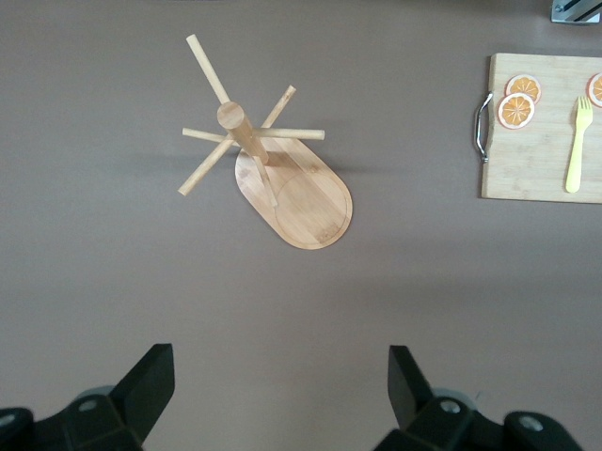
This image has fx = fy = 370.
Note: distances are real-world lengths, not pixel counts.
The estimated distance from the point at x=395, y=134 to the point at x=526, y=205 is 259 millimetres.
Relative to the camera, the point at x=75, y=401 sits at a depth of 106 millimetres.
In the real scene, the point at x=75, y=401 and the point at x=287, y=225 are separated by 506 millimetres, point to point.
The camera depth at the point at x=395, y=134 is 613 millimetres.
